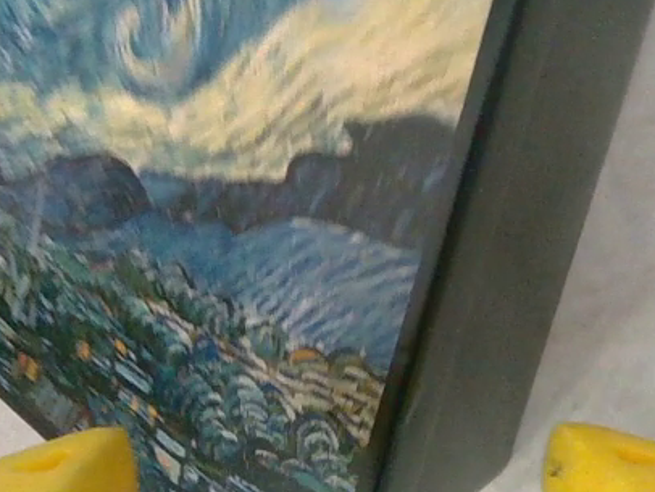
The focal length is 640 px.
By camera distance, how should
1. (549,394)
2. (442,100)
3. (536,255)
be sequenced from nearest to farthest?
(442,100) → (536,255) → (549,394)

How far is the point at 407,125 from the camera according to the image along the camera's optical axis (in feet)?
0.311

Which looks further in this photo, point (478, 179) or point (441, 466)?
point (441, 466)

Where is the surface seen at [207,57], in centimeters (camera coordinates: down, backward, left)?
(-3.6, -11.9, 2.3)

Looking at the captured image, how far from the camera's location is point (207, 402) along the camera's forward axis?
0.398ft

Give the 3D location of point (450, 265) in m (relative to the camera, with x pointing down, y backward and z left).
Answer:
(0.003, -0.095, -0.019)

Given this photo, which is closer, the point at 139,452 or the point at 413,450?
the point at 413,450

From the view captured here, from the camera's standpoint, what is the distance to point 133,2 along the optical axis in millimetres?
131

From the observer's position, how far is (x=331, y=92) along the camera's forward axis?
10.2cm

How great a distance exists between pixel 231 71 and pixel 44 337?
3.28 inches

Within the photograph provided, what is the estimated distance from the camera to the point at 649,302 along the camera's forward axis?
15.3 cm

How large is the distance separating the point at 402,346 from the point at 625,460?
3.3cm

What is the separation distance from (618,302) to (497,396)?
0.135 feet

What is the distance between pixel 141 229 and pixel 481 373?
0.075 meters

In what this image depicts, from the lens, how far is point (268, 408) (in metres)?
0.112

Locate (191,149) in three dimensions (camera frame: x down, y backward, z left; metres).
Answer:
(-0.019, -0.122, 0.026)

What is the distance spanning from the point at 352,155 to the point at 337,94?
0.034 ft

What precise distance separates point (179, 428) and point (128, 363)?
0.063 feet

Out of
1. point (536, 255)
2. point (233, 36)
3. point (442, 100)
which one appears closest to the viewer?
point (442, 100)

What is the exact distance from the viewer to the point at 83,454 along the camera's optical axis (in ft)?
0.267

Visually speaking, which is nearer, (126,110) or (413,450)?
(413,450)

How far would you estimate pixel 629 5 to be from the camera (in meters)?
0.136

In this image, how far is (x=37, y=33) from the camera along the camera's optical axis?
153 millimetres
